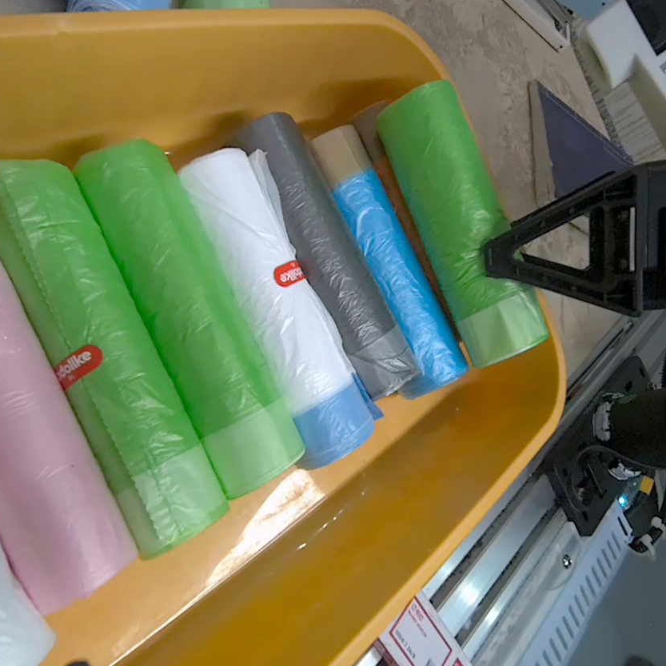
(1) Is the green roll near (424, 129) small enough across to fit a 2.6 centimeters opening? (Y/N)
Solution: N
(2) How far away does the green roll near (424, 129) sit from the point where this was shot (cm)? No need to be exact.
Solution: Its depth is about 29 centimeters.
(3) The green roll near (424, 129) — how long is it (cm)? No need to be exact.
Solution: Roughly 14 centimeters at its longest.
